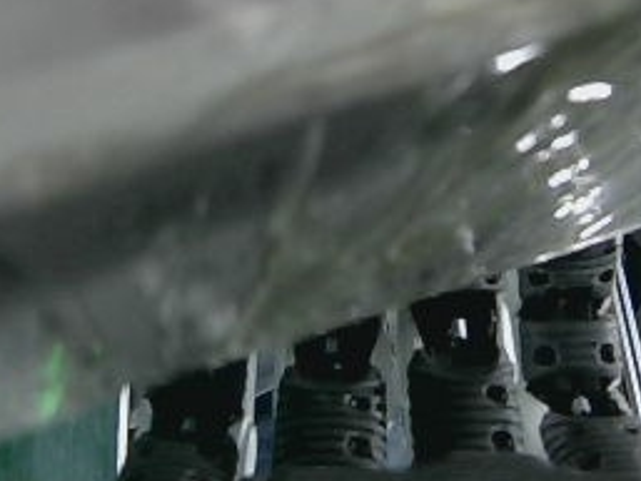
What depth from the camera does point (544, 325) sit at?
0.586 ft

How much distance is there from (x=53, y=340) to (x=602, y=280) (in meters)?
0.084

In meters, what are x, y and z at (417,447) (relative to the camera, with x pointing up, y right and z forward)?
(-0.028, 0.013, 0.160)

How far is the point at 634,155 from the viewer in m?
0.129

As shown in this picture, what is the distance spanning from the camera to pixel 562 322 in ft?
0.585

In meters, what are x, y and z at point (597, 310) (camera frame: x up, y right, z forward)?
(-0.011, 0.043, 0.182)

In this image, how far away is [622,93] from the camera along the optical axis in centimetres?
11.4

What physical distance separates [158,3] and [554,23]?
0.038 metres

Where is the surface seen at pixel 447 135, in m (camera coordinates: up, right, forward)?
(0.011, 0.013, 0.117)

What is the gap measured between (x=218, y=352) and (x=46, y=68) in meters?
0.057

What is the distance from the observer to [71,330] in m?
0.146

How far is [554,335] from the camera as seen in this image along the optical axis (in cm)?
18.0

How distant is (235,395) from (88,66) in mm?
62

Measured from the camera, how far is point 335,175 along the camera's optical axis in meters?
0.121

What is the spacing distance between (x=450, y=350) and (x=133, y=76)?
80mm

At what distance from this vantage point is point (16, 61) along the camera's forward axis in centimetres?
11.3

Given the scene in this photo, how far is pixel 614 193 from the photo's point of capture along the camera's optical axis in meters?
0.139

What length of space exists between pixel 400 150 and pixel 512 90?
0.045ft
